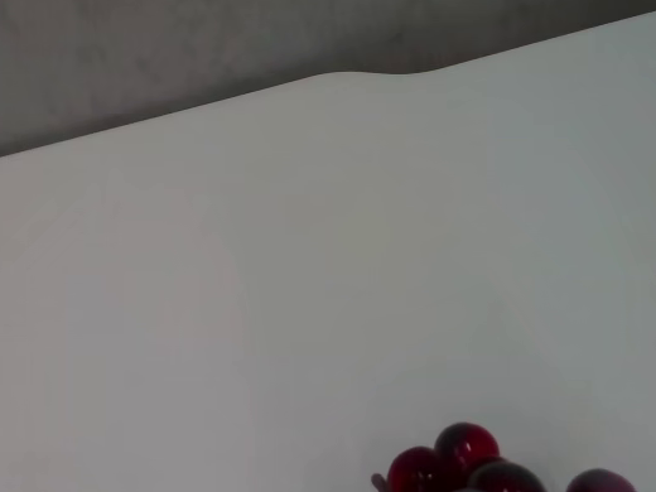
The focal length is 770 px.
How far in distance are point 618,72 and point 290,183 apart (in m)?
0.165

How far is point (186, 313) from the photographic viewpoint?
306 millimetres

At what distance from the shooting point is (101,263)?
13.16 inches

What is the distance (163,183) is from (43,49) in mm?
79

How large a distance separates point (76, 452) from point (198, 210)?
0.122m

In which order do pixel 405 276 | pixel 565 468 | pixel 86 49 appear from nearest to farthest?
pixel 565 468, pixel 405 276, pixel 86 49

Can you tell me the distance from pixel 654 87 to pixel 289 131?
0.170 m

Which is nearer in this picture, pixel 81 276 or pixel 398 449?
pixel 398 449

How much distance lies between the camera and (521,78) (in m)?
0.377

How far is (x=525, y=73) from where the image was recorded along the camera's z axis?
1.243 feet

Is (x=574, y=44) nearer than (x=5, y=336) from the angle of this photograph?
No

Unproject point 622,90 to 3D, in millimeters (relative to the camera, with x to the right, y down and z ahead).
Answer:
(136, -72, 361)

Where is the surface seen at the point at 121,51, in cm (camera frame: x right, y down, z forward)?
(-9.6, -9.0, 35.8)

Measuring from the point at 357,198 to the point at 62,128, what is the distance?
16.3 centimetres

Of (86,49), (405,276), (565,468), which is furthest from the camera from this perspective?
(86,49)

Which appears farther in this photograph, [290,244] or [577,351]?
[290,244]

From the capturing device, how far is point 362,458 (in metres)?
0.250

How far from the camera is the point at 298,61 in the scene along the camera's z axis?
390 millimetres

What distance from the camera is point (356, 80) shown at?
15.49 inches

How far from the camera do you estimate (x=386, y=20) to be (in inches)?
15.01

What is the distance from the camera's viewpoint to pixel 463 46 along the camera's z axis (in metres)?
0.409

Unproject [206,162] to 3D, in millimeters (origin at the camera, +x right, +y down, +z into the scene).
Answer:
(-59, -40, 369)

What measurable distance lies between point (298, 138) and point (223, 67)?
0.052 metres
